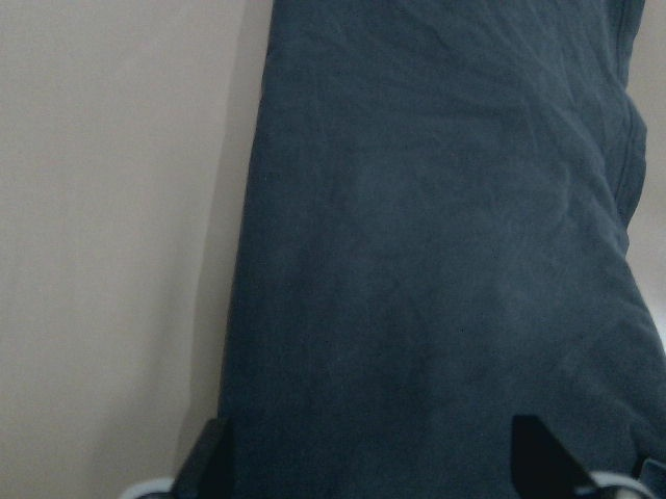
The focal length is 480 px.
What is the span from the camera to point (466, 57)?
0.314 metres

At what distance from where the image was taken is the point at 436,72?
0.985 ft

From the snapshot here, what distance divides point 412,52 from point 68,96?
0.194 meters

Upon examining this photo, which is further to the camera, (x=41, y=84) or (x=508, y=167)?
(x=508, y=167)

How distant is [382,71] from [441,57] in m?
0.048

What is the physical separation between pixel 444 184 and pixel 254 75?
0.124 m

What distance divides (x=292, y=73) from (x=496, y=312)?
17.4cm

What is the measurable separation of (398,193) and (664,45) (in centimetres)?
52.6

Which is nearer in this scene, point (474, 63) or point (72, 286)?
point (72, 286)

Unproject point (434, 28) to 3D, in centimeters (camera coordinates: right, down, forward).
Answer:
(6.4, -14.1, 30.6)

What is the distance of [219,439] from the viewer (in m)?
0.130

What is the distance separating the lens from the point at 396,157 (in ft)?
0.896

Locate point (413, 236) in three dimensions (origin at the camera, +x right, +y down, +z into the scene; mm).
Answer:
(44, -8, 266)

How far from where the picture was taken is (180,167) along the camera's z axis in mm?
219

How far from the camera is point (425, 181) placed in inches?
11.00

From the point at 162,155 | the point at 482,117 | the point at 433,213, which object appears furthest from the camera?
the point at 482,117

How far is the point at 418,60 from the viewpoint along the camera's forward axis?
0.296m

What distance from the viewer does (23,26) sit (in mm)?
194

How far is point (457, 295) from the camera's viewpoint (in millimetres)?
267

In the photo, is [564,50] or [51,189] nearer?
[51,189]

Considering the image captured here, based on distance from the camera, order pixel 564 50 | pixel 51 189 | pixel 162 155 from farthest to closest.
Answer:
pixel 564 50
pixel 162 155
pixel 51 189

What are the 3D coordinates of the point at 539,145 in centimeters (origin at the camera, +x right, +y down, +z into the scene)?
(13.9, -7.2, 32.7)

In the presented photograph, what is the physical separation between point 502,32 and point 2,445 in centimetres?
36.4
